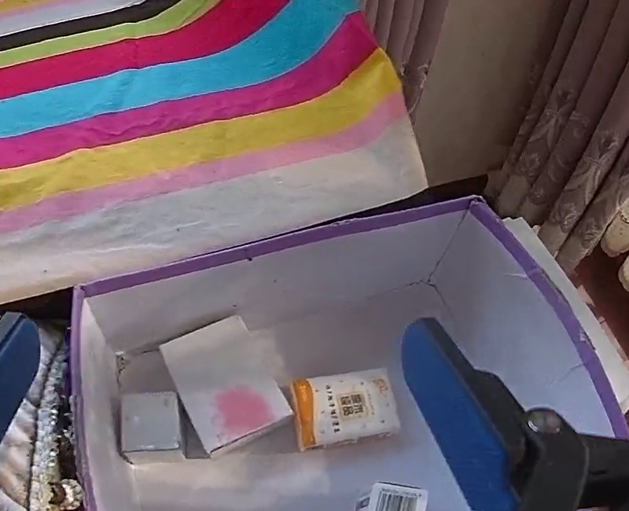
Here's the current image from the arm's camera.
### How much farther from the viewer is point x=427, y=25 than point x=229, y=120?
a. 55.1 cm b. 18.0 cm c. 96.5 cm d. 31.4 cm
d

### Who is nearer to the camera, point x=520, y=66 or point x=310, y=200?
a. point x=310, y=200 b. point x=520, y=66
a

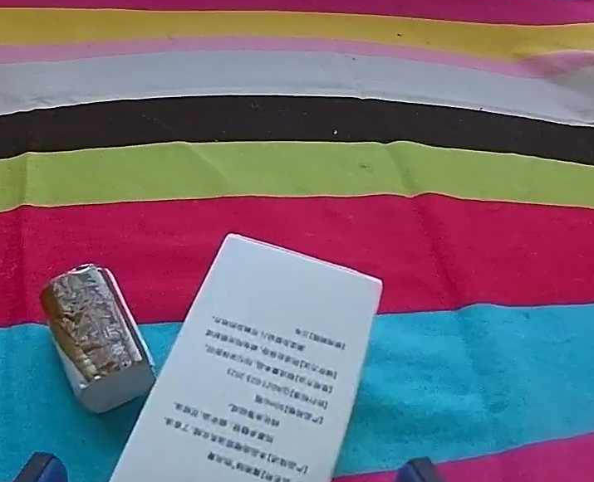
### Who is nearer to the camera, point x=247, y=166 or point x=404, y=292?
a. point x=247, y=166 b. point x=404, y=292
b

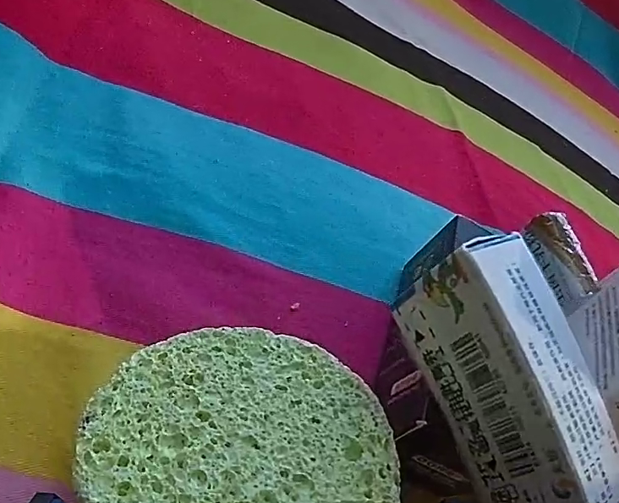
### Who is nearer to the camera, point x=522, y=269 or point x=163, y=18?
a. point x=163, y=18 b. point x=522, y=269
b

